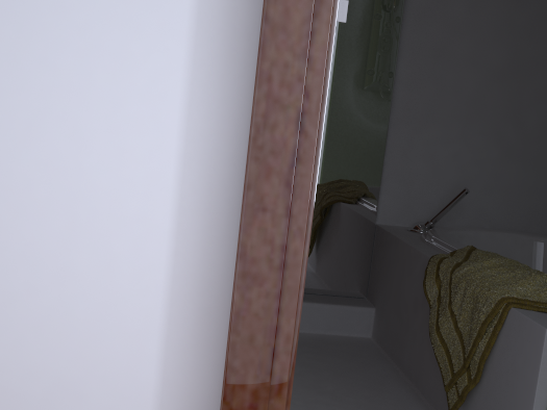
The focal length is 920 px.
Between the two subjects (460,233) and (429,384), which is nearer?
(429,384)

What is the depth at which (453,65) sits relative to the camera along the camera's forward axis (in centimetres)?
387

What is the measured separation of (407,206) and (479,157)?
0.37 meters

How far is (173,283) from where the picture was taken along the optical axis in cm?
116

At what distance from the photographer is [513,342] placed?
7.71 feet

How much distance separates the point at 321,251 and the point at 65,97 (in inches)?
111

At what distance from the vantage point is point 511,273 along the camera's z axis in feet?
8.57

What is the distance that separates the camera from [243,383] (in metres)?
1.13

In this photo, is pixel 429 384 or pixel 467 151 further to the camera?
pixel 467 151

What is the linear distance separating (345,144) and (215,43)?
2.73 m

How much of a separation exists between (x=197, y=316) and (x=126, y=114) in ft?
0.87

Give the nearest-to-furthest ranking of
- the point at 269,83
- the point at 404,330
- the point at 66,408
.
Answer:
the point at 269,83, the point at 66,408, the point at 404,330

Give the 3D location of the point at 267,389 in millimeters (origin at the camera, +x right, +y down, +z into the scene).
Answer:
(-8, 229, 1135)

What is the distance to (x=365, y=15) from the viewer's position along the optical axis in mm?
3779

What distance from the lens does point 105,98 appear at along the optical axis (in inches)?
44.1

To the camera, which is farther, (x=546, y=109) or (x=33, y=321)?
(x=546, y=109)

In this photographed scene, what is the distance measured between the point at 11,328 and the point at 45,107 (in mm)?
274

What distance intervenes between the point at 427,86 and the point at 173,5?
9.40 feet

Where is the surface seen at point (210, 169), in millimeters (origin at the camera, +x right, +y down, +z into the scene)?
(-77, -44, 1146)

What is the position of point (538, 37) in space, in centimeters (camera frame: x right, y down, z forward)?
(111, -70, 390)

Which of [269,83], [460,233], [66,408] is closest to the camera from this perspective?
[269,83]

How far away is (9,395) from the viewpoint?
1.15 meters

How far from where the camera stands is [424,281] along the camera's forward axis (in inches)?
116
